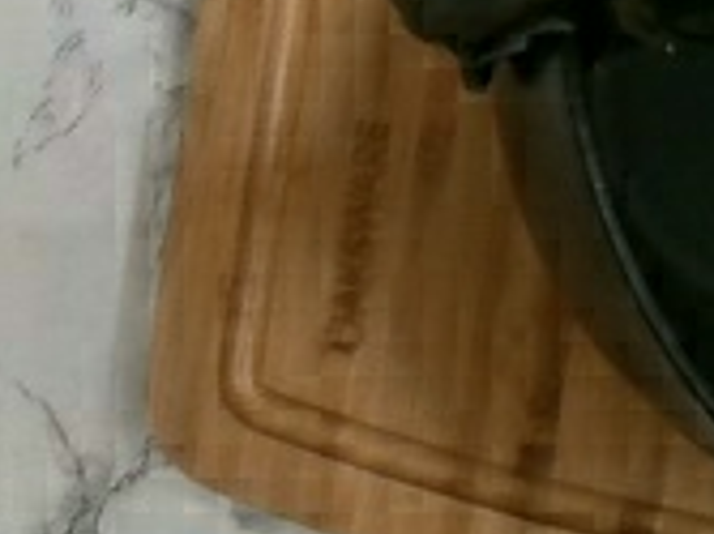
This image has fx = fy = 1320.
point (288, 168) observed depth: 0.277 m
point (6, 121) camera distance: 0.300 m
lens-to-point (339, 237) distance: 0.276 m
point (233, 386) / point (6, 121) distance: 0.084 m
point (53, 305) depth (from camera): 0.295 m
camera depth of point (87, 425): 0.292 m
